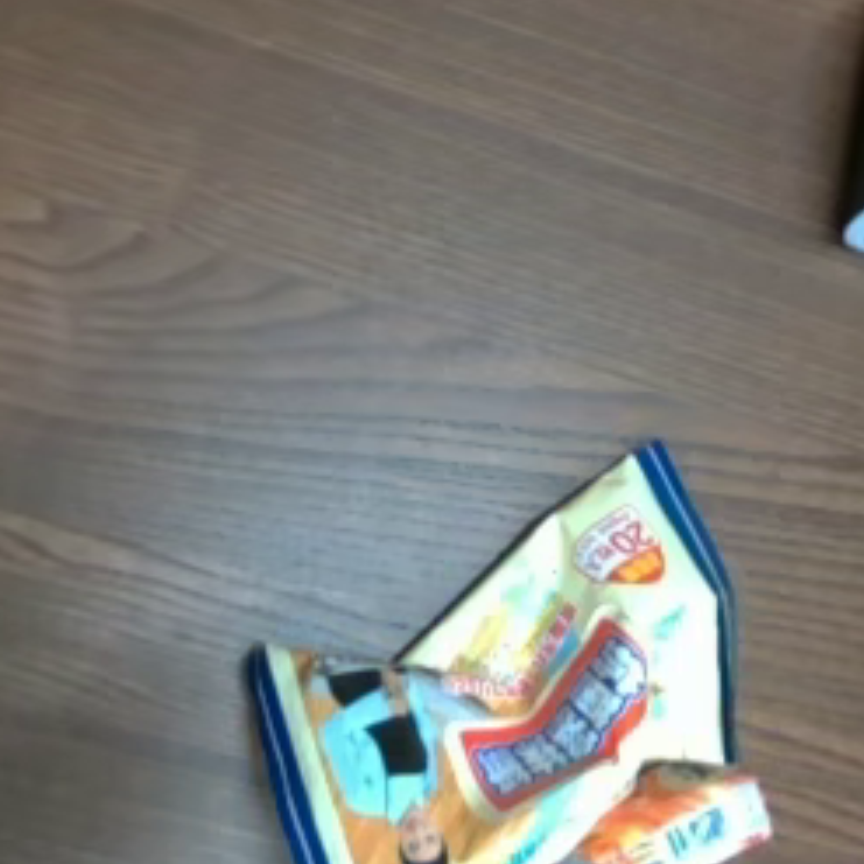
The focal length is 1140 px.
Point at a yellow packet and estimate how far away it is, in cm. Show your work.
Pixel: (452, 760)
Opposite edges: (292, 845), (734, 612)
Size in the image = sqrt((734 - 292)^2 + (845 - 612)^2) = 500 px
Physical size ≈ 19.8 cm
Distance = focal length * physical size / size in the image = 1140 * 19.8 / 500 = 45.1 cm
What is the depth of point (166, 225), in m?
0.46
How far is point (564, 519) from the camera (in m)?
0.47
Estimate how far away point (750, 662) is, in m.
0.49
